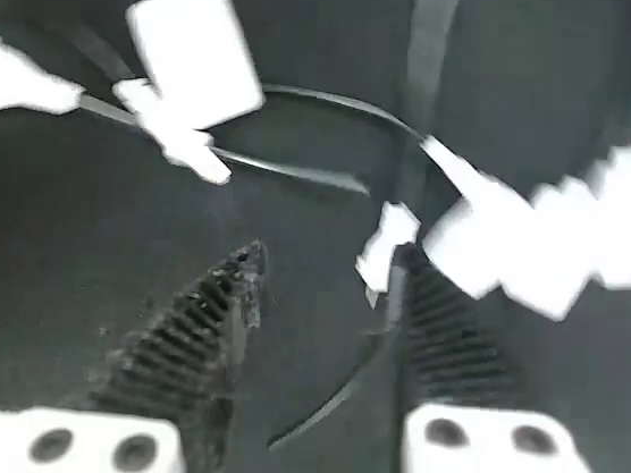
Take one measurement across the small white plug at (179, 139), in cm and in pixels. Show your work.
True span ≈ 6.1 cm
Opposite edges: (115, 85), (227, 180)
Apparent span = sqrt((227 - 115)^2 + (180 - 85)^2) = 147 px
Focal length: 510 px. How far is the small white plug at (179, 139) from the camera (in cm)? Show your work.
Distance from the camera = focal length * true span / apparent span = 510 * 6.1 / 147 = 21.2 cm
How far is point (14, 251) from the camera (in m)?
0.234
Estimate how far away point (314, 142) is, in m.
0.232
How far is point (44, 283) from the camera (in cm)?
24.1
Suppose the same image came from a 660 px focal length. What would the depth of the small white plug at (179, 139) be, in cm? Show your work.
Distance from the camera = focal length * true span / apparent span = 660 * 6.1 / 147 = 27.4 cm
